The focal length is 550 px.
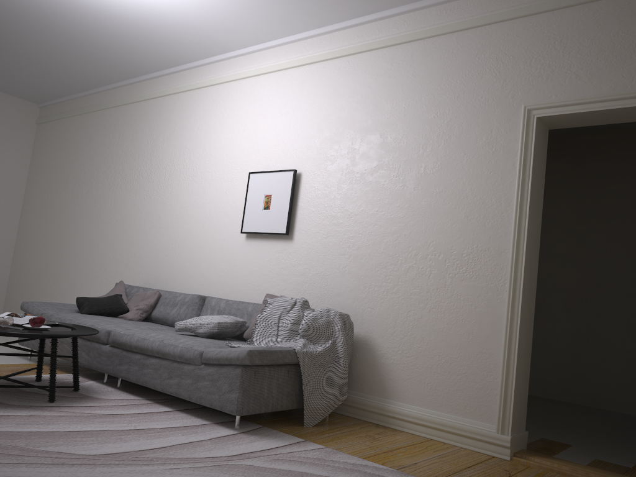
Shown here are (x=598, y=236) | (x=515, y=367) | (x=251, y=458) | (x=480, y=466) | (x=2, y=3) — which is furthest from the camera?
(x=598, y=236)

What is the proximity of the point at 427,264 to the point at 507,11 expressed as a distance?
1.85 meters

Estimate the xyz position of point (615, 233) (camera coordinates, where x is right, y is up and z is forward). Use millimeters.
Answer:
(3164, 60, 6313)

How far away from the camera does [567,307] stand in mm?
6499

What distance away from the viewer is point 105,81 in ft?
22.5

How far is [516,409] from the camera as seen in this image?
3.45m

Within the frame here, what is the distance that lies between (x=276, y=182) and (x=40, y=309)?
7.88ft

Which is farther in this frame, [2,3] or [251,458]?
[2,3]

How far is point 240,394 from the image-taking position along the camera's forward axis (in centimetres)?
324

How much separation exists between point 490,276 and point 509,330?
37 cm

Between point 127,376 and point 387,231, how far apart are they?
2.15 m

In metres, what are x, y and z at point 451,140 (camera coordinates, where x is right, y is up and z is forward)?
(0.80, 0.71, 3.96)

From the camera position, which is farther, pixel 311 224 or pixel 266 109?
pixel 266 109

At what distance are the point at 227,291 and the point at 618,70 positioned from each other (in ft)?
11.8

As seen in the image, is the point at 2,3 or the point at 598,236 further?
the point at 598,236

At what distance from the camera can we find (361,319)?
165 inches

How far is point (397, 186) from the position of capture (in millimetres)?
4173

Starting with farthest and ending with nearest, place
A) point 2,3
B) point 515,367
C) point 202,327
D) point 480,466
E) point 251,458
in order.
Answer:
point 2,3
point 202,327
point 515,367
point 480,466
point 251,458

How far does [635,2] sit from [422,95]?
4.85 ft

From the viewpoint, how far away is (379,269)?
4.15 meters

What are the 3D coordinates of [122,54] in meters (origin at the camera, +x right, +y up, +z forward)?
(-2.37, 2.00, 5.97)

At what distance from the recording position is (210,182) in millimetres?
5525

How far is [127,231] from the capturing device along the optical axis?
20.6 ft
